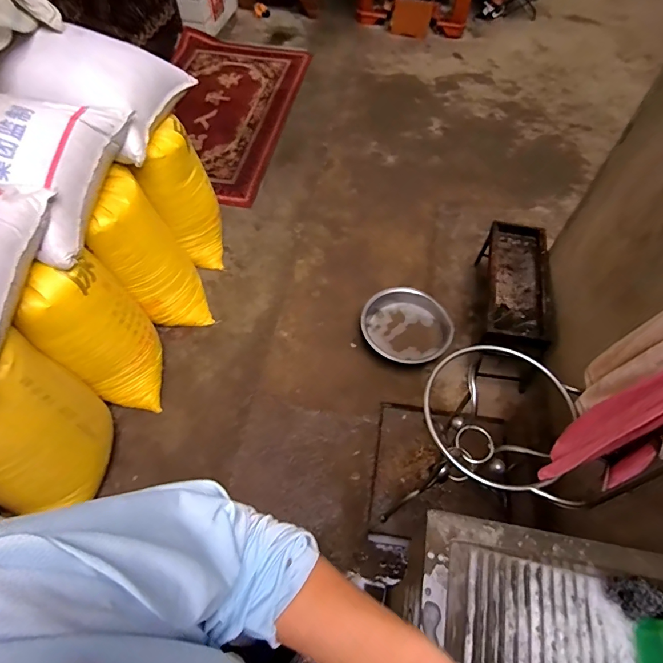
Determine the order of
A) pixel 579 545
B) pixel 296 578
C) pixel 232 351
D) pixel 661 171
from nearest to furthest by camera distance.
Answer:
pixel 296 578 → pixel 579 545 → pixel 661 171 → pixel 232 351

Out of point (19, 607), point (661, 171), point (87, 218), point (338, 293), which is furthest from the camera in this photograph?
point (338, 293)

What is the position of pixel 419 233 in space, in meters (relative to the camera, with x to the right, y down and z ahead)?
(0.474, -0.526, 2.262)

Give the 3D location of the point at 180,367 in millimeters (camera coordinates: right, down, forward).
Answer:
(-615, 148, 1754)

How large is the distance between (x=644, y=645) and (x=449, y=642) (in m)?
0.30

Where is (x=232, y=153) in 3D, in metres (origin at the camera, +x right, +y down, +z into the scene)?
(-0.606, -1.099, 2.667)

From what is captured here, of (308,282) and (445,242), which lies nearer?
(308,282)

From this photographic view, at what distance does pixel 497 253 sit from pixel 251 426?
120.4cm

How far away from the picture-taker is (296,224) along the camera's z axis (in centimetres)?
230.6

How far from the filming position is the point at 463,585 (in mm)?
617

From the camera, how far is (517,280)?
1.75m

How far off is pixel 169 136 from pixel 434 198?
156.7cm

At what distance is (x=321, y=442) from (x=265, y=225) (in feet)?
4.09

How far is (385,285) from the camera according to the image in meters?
2.10

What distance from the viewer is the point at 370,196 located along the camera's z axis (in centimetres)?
254.5

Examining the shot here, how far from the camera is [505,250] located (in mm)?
1857

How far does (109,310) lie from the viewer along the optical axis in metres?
1.40

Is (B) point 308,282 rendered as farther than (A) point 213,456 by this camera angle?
Yes

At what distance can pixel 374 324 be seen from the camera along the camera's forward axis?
1885mm

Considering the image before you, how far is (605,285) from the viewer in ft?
4.09

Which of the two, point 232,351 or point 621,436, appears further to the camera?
point 232,351

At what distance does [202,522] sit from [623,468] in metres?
0.77

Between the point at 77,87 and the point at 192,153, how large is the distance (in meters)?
0.40
